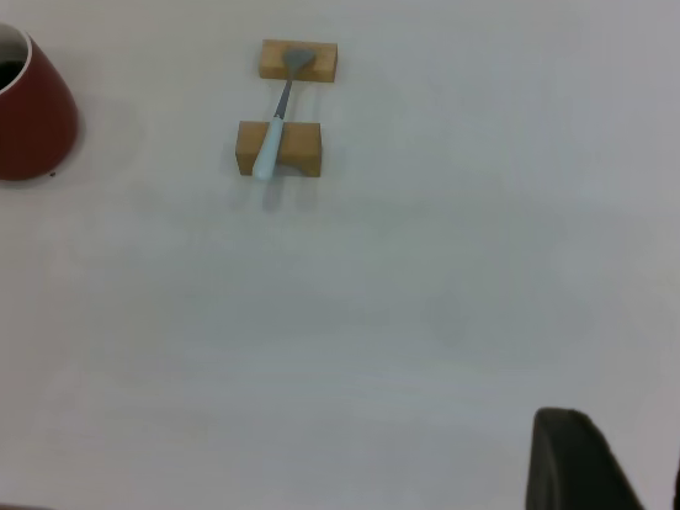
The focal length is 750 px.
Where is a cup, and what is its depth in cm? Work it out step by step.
Location: (10, 121)
Edges: (12, 26), (12, 180)
Size in pixels = 180 - 26 = 154 px
Physical size: about 10.9 cm
Distance = focal length * physical size / size in pixels = 750 * 10.9 / 154 = 53.1 cm
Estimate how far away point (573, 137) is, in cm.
57.7
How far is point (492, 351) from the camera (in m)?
0.494
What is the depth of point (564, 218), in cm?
54.2
